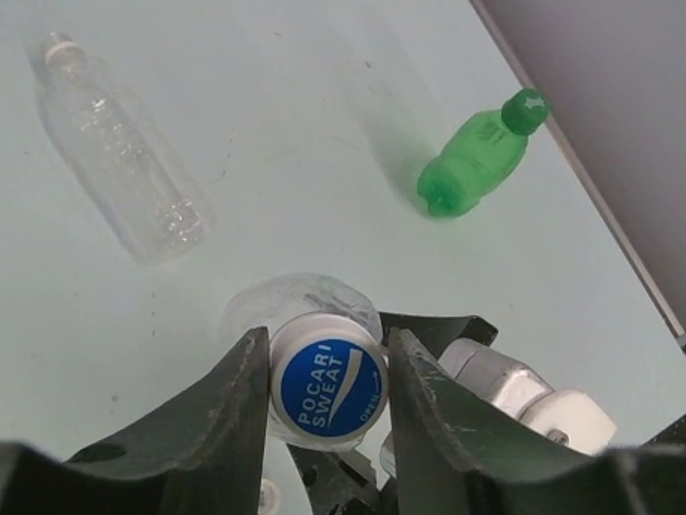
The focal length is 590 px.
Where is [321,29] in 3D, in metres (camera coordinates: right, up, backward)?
(-0.022, 0.239, -0.623)

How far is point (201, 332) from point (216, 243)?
0.079 meters

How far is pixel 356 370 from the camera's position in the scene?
0.461 feet

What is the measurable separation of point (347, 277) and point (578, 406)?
1.281ft

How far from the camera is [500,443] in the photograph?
79 millimetres

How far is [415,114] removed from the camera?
0.619m

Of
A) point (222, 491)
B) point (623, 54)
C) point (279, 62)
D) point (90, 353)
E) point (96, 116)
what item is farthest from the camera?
point (623, 54)

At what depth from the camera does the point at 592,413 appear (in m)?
0.147

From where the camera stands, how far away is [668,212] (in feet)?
2.146

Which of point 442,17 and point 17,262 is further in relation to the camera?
point 442,17

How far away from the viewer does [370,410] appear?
0.471 feet

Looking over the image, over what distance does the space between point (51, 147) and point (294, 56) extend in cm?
25.0

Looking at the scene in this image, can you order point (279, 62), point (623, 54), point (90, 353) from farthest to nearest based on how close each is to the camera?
point (623, 54) > point (279, 62) > point (90, 353)

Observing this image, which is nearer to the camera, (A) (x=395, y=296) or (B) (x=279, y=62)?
(A) (x=395, y=296)

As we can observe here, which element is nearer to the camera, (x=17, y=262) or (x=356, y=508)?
(x=356, y=508)

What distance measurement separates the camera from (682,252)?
0.657m

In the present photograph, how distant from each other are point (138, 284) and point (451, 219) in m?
0.301

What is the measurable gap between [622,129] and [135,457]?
27.90 inches

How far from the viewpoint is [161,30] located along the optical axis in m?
0.564

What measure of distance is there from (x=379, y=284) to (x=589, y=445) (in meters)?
0.391

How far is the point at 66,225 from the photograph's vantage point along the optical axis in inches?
18.58

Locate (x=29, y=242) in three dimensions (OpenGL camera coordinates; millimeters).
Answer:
(-248, 12, -459)

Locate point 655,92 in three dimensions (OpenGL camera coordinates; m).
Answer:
(0.330, 0.174, -0.624)
